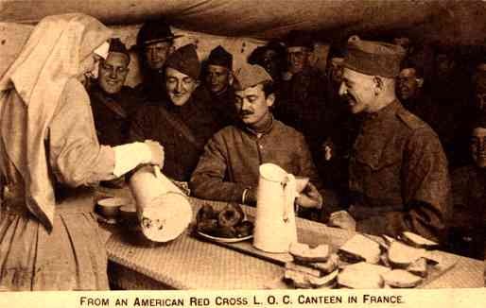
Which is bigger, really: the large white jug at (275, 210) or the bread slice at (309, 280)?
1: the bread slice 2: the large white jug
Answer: 2
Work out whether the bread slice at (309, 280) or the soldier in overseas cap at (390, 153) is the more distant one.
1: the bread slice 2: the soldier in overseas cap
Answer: 2
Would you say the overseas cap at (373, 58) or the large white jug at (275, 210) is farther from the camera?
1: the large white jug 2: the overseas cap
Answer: 2
